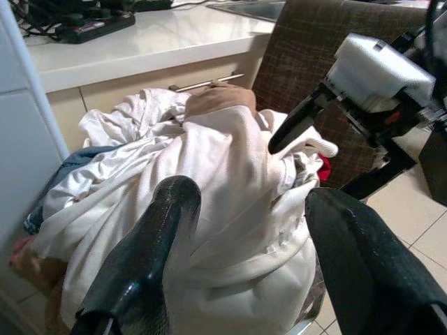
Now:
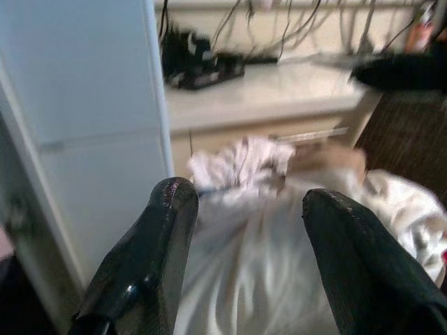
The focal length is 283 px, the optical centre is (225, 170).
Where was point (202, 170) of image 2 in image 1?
[98, 130]
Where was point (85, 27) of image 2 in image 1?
out of view
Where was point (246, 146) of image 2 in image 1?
[144, 100]
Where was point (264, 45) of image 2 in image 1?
out of view
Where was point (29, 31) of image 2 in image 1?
out of view
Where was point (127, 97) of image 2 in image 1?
out of view
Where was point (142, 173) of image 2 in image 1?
[21, 138]
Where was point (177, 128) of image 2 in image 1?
[64, 86]
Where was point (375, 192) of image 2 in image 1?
[263, 128]
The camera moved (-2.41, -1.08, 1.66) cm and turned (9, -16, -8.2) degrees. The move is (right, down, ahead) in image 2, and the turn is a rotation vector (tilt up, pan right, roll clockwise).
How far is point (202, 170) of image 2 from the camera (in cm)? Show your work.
In image 1: (98, 130)
Lens distortion: small
With the camera's turn undone = (98, 130) rotated by (-9, 16, 8.2) degrees = (188, 165)
Shift in x = 188 - 202 = -14 px
Pixels from centre = 188 - 225 = -37 px
Depth = (focal length * move right - pixels from centre * move ahead) / shift = (283 * (-2.41) - (-37) * 1.66) / (-14) = (-682.03 - (-61.42)) / (-14) = -620.61 / (-14) = 44.3 cm
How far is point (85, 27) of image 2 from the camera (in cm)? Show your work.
In image 1: out of view, so can't triangulate
Depth by eye ≈ 24.5 cm
